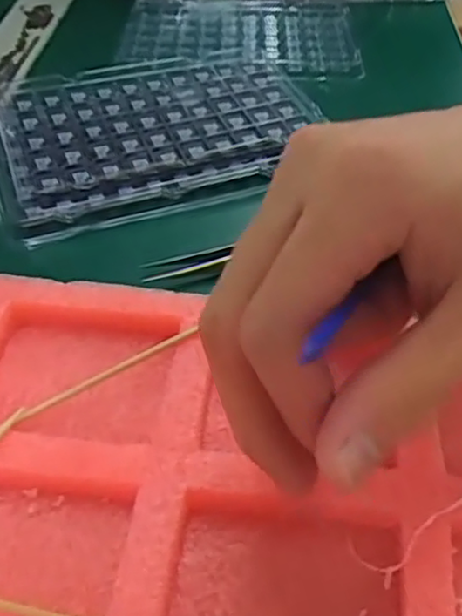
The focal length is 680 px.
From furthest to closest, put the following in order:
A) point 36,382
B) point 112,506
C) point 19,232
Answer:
point 19,232 > point 36,382 > point 112,506

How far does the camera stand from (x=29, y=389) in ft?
0.81

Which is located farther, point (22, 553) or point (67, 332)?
point (67, 332)

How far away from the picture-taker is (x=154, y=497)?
204mm

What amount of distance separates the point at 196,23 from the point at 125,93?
0.14 m

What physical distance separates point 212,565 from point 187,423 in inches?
1.76

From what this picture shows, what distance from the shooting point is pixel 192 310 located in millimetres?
254

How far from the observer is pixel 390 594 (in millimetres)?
192

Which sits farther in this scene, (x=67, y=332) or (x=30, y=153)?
(x=30, y=153)

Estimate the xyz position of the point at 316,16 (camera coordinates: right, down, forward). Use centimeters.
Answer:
(6.6, -22.4, 51.5)

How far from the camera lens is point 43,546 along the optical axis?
0.674ft

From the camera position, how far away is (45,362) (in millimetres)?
255

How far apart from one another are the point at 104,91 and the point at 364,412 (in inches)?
12.03

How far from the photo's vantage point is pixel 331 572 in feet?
0.65

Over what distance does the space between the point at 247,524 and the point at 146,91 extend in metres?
0.28

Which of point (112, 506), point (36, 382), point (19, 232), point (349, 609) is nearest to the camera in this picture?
point (349, 609)

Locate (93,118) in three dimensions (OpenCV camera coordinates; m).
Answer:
(-0.077, -0.107, 0.383)

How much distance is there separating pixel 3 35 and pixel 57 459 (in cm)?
40.1

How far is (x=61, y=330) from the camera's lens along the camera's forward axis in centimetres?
26.2

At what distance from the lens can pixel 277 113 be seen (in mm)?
384

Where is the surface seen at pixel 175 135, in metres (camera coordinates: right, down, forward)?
(-0.030, -0.094, 0.370)

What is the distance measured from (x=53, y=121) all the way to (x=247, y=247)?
246 millimetres

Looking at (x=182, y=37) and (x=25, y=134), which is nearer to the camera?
(x=25, y=134)
